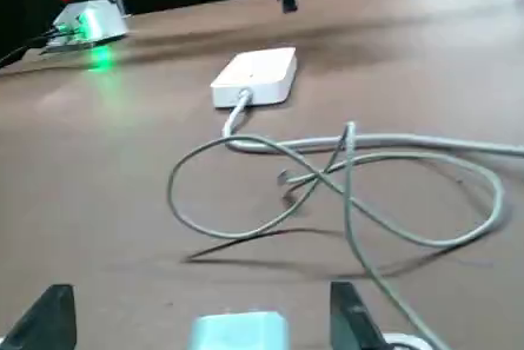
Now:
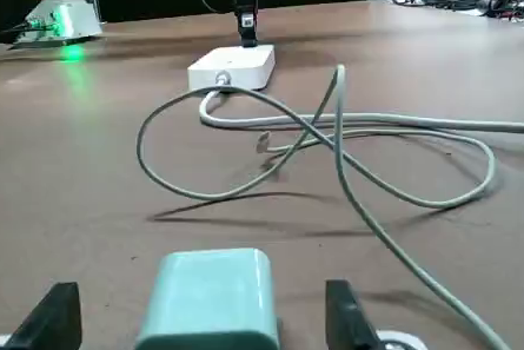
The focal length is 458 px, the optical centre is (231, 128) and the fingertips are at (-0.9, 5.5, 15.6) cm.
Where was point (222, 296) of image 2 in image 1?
out of view
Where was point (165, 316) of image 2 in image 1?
out of view
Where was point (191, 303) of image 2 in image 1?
out of view
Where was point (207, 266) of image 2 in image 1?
[232, 332]
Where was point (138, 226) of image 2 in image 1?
[173, 269]
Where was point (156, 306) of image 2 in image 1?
out of view
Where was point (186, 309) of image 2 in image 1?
out of view
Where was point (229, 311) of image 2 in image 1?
out of view
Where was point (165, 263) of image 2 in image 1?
[196, 328]
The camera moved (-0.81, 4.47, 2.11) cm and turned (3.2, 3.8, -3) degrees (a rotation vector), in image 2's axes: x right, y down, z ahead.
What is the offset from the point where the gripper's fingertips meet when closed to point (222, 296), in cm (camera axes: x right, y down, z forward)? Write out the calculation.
Same point in image 1: out of view, so can't triangulate
Estimated depth ≈ 14.3 cm
Right of the camera = (x - centre x) × depth / focal length = (222 - 231) × 14.3 / 458 = -0.3 cm
Down from the camera = (y - centre y) × depth / focal length = (296 - 128) × 14.3 / 458 = 5.2 cm
From the fingertips = (right, down, depth) - fingertips = (-0.3, 5.2, 14.3) - (-0.9, 5.5, 15.6) = (0.6, -0.3, -1.3) cm
Between the fingers? yes
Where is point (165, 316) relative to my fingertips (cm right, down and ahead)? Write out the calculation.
Same point in image 1: out of view, so can't triangulate
Estimated depth ≈ 13.7 cm
Right of the camera = (x - centre x) × depth / focal length = (165 - 231) × 13.7 / 458 = -2.0 cm
Down from the camera = (y - centre y) × depth / focal length = (316 - 128) × 13.7 / 458 = 5.6 cm
From the fingertips = (right, down, depth) - fingertips = (-2.0, 5.6, 13.7) - (-0.9, 5.5, 15.6) = (-1.1, 0.1, -1.9) cm
Between the fingers? yes
